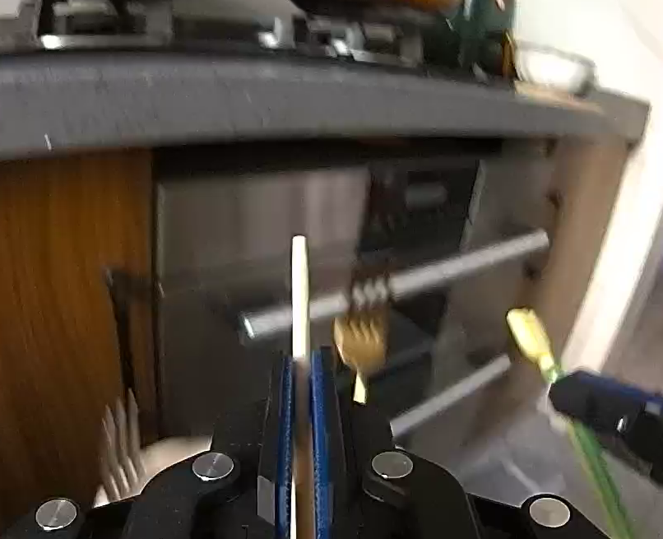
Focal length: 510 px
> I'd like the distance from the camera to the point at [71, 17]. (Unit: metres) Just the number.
0.455
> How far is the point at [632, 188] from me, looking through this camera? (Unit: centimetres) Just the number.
98.6
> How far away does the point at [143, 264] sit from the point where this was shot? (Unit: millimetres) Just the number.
347
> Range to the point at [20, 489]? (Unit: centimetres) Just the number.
34.6
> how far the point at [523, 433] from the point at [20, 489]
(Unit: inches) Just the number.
45.5
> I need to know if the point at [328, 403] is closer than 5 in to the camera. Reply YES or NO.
YES
